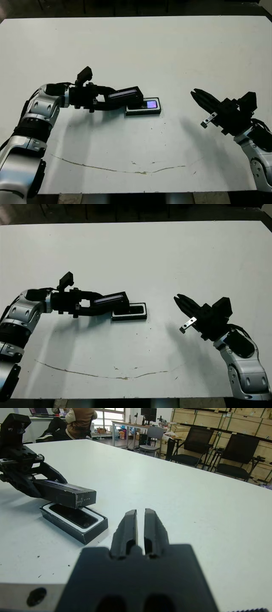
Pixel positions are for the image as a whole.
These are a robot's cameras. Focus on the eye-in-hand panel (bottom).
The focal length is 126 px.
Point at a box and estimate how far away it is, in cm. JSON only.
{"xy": [81, 528], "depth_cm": 17.6}
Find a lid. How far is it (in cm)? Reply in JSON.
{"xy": [63, 492], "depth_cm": 19.8}
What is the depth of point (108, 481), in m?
0.370
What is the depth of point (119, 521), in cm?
23.1
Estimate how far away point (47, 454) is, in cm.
52.5
